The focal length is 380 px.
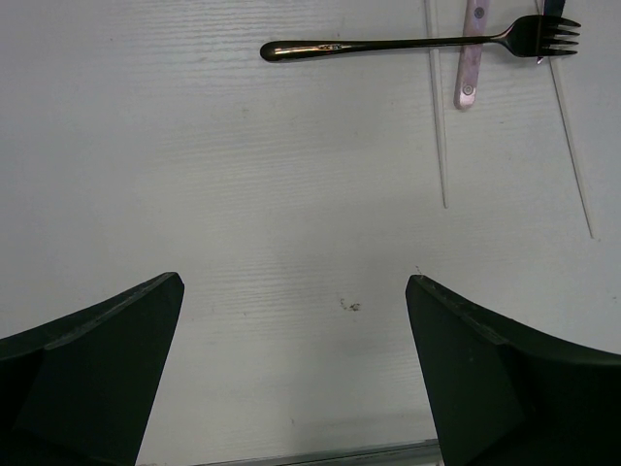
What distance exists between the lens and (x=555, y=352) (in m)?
0.072

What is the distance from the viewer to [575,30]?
246 mm

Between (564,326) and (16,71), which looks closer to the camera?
(16,71)

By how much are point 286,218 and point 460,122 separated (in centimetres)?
13.7

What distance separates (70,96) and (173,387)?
0.226 m

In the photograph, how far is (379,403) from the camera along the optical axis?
31.9 centimetres

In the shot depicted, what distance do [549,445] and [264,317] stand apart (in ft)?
0.785

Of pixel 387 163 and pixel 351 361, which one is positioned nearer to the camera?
pixel 387 163

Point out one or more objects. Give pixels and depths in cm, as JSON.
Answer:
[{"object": "pink handle", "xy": [471, 57], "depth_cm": 24.6}, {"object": "dark fork", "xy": [416, 45], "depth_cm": 24.1}]

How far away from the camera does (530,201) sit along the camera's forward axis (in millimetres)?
276

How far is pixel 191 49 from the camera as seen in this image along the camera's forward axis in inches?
9.39

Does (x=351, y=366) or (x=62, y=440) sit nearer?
(x=62, y=440)

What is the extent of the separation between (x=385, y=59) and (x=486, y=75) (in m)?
0.069

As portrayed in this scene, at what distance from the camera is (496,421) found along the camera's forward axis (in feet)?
0.262

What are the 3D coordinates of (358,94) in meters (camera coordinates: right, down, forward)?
(0.034, -0.096, 0.251)

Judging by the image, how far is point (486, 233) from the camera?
28.1 cm

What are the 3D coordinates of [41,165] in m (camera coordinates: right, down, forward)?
(-0.179, -0.050, 0.253)

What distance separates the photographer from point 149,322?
0.122m
